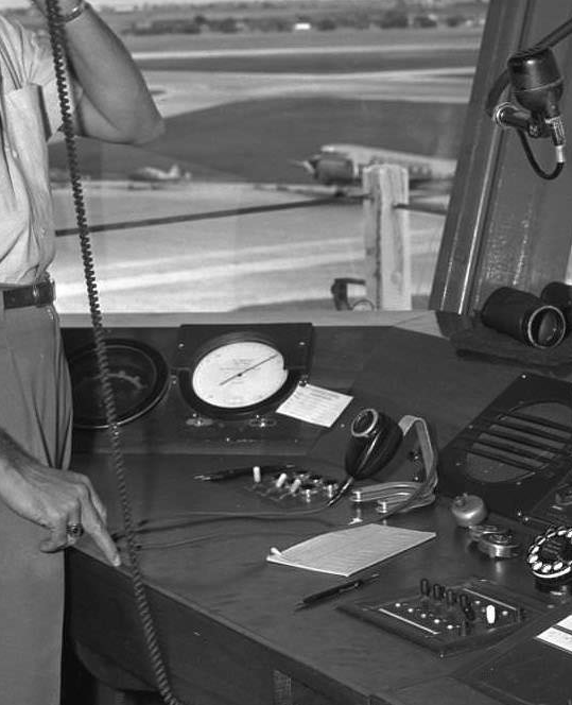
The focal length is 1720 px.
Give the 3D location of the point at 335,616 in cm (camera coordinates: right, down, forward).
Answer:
(5, 29, 190)

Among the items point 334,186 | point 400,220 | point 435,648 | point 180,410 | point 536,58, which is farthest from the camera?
point 334,186

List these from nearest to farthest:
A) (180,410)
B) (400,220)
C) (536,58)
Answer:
(536,58) → (180,410) → (400,220)

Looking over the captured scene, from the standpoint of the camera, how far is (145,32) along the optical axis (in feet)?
11.7

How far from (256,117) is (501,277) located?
1226 millimetres

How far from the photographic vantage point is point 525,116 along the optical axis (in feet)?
7.51

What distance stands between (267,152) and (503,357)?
6.28ft

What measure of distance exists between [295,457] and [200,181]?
1669 mm

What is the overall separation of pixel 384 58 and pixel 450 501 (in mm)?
1670

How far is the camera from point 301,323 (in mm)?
2755

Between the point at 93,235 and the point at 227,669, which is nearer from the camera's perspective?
the point at 227,669

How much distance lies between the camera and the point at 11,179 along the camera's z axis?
217 cm

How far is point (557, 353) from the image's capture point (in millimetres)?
2385

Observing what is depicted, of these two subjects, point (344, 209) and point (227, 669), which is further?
point (344, 209)

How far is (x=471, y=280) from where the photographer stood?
3155 millimetres

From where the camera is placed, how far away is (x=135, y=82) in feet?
7.87

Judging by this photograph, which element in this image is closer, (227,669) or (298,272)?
(227,669)

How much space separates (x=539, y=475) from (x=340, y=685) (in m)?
0.59

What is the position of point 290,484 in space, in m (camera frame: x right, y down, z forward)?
(0.01, 0.18, 2.42)

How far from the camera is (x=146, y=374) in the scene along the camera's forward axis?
275 cm

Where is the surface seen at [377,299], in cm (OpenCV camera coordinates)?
(19, -11, 359)

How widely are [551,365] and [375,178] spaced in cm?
130

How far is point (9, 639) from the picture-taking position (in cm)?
216
